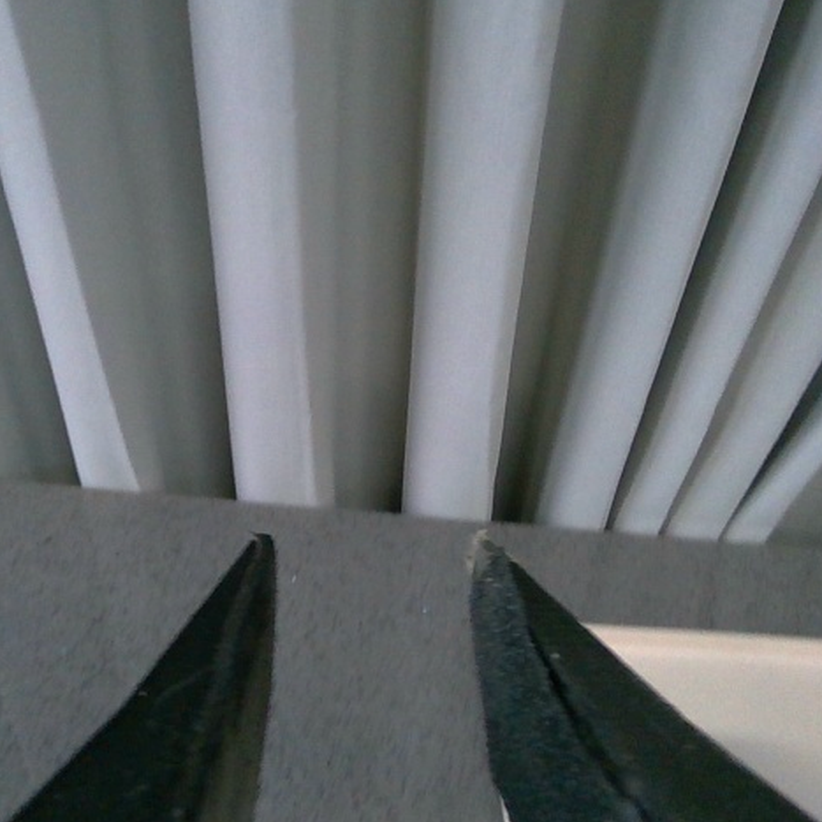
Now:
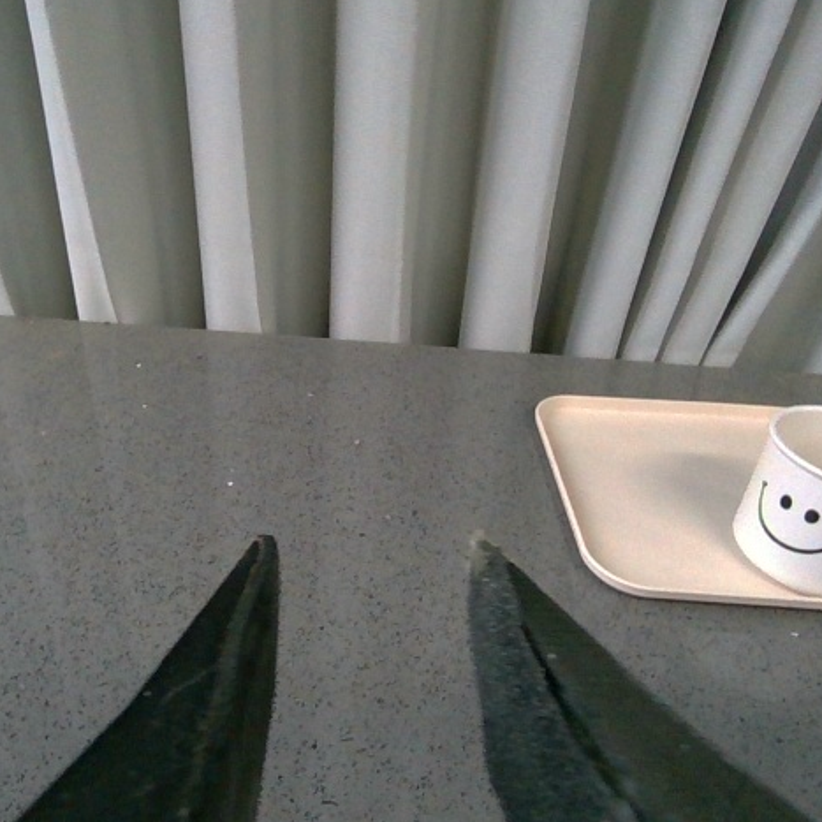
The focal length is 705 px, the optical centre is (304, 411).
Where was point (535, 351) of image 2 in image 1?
[502, 508]
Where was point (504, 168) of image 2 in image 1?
[442, 297]
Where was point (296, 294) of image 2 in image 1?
[188, 439]
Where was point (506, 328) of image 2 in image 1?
[459, 489]
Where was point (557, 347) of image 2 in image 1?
[529, 505]
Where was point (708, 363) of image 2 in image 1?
[732, 537]
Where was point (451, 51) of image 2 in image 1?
[362, 140]
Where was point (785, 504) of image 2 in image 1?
out of view
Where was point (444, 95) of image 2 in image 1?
[357, 198]
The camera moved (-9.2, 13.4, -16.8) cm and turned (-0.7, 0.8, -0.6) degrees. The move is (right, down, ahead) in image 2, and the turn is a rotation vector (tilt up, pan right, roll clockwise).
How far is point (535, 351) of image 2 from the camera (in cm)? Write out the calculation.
Match in image 1: (502, 508)
Lens distortion: small
With the camera's turn undone = (502, 508) rotated by (0.7, -0.8, 0.6) degrees = (490, 501)
Parallax in y = 501 - 351 = 150 px
Pixels from centre = 501 - 411 = 90 px
Depth = (focal length · move down - pixels from centre · move ahead) / parallax = (705 · 13.4 - 90 · (-16.8)) / 150 = (9447 - (-1512)) / 150 = 10959 / 150 = 73.1 cm
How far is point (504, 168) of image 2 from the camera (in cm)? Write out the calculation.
Match in image 1: (442, 297)
Lens distortion: small
With the camera's turn undone = (442, 297) rotated by (0.7, -0.8, 0.6) degrees = (433, 290)
Parallax in y = 290 - 168 = 122 px
Pixels from centre = 290 - 411 = -121 px
Depth = (focal length · move down - pixels from centre · move ahead) / parallax = (705 · 13.4 - (-121) · (-16.8)) / 122 = (9447 - 2032.8) / 122 = 7414.2 / 122 = 60.8 cm
